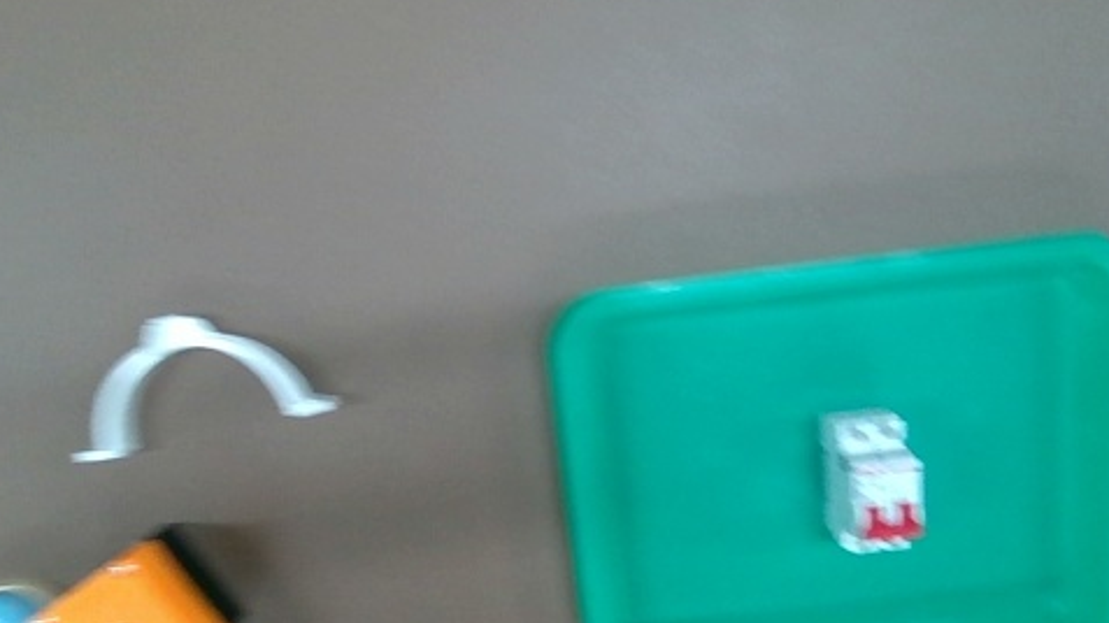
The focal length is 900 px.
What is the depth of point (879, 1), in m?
0.487
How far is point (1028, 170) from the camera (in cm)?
50.6
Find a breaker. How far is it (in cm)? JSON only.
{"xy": [875, 482], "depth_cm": 48.1}
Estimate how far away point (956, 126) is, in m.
0.501
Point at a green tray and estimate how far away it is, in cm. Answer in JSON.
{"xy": [607, 526], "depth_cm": 54.5}
